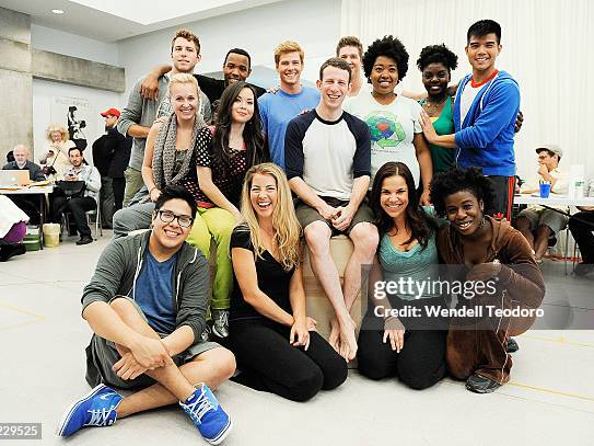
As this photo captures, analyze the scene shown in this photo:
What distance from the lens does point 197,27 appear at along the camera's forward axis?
9482 millimetres

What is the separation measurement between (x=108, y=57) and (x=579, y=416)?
10970 mm

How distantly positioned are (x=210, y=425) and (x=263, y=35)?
7.83 m

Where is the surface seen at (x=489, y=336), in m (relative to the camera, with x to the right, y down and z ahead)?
(0.89, 0.53, 2.41)

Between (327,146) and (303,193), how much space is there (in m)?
0.28

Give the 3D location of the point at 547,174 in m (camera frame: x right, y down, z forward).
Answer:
(2.85, -0.55, 5.91)

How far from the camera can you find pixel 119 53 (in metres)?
11.0

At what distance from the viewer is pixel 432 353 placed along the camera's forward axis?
2464 mm

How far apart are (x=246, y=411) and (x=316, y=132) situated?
4.61ft

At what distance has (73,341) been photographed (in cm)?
301

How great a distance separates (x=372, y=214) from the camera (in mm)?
2732

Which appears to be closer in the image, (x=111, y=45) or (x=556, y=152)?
(x=556, y=152)

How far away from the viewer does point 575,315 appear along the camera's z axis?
146 inches

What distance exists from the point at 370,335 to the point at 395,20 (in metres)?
6.02

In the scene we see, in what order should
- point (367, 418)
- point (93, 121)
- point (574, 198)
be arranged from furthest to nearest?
point (93, 121) → point (574, 198) → point (367, 418)

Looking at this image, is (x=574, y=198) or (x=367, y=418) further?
(x=574, y=198)

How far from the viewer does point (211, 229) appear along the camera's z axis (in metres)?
2.71

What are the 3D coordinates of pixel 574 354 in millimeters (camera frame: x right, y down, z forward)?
(1547, 731, 2891)

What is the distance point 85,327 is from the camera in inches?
130

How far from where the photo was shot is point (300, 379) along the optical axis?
2207mm

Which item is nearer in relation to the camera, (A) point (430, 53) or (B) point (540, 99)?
(A) point (430, 53)

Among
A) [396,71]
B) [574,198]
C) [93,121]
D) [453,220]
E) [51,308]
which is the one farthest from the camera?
[93,121]

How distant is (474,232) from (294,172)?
94 cm
